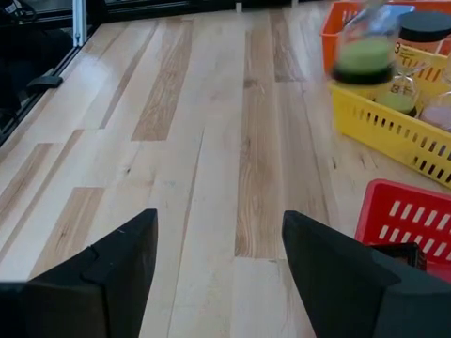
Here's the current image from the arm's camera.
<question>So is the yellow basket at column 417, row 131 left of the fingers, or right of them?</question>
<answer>Hmm, right.</answer>
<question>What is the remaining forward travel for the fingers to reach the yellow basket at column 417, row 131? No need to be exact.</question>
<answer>Still 6 inches.</answer>
